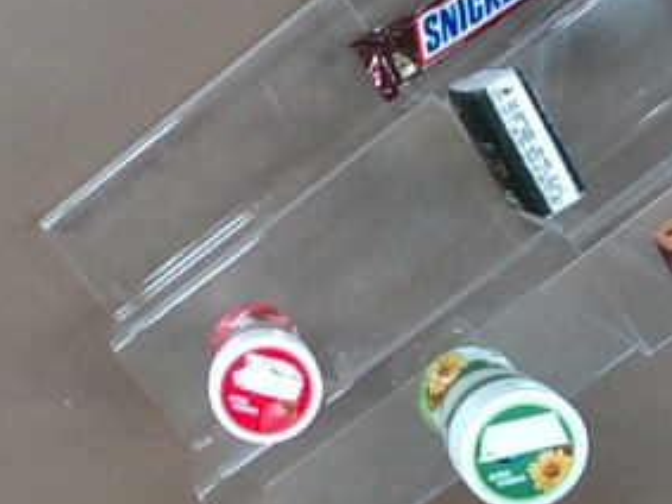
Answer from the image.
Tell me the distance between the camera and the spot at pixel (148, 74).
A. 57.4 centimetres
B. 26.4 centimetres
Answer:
A. 57.4 centimetres
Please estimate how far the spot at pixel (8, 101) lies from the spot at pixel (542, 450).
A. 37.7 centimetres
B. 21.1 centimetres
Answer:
A. 37.7 centimetres
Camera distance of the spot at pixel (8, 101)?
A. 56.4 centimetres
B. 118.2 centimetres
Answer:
A. 56.4 centimetres
